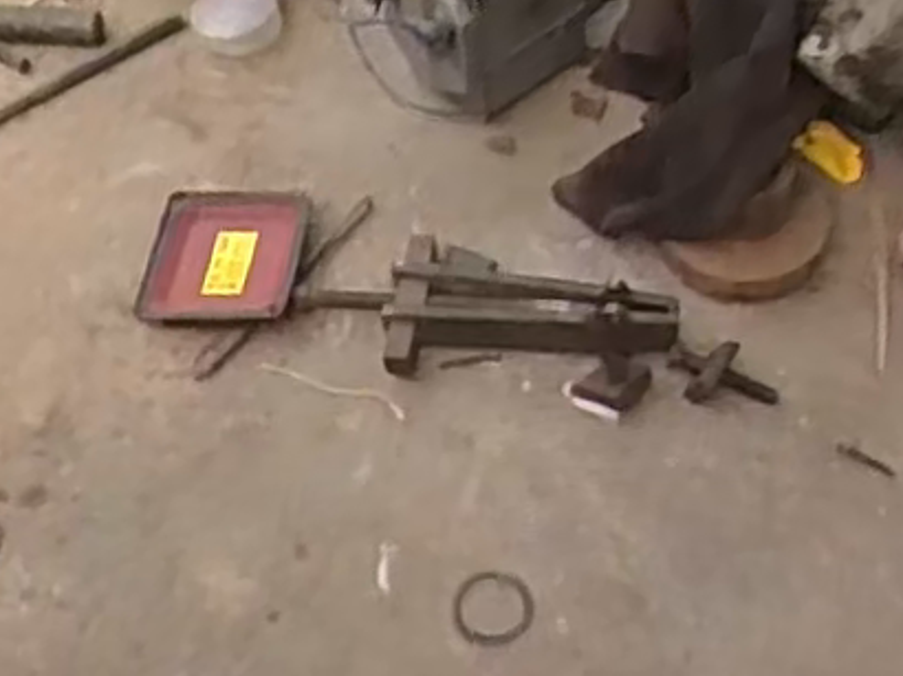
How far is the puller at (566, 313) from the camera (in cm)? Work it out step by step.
Opposite edges: (299, 289), (779, 401)
True size ≈ 35.2 cm
Size in pixels = √((779 − 299)² + (401 − 289)²) = 493 px
Focal length ≈ 1370 px
Depth = focal length × true size ÷ size in pixels = 1370 × 35.2 ÷ 493 = 97.8 cm
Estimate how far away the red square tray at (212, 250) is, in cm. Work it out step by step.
Opposite edges: (147, 255), (304, 255)
True size ≈ 12.0 cm
Size in pixels = 304 − 147 = 157 px
Depth = focal length × true size ÷ size in pixels = 1370 × 12.0 ÷ 157 = 104.7 cm
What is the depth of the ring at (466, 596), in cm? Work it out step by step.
Opposite edges: (449, 608), (535, 608)
True size ≈ 5.7 cm
Size in pixels = 535 − 449 = 86 px
Depth = focal length × true size ÷ size in pixels = 1370 × 5.7 ÷ 86 = 90.8 cm
